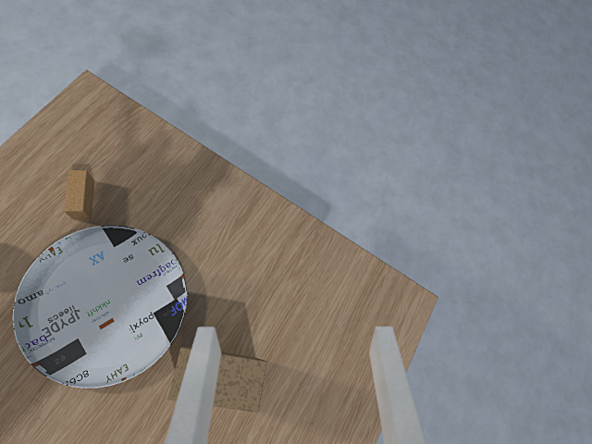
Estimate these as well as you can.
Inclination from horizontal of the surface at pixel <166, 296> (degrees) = 0
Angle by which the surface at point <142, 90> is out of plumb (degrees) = 90
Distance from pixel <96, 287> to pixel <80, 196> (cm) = 11.5
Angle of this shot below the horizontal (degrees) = 69
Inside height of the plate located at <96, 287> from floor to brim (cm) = 1.3
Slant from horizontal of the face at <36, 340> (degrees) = 20
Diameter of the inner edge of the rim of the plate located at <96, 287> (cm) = 19.1
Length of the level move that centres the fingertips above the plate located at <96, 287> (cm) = 16.9
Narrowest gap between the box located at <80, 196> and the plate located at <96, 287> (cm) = 1.7
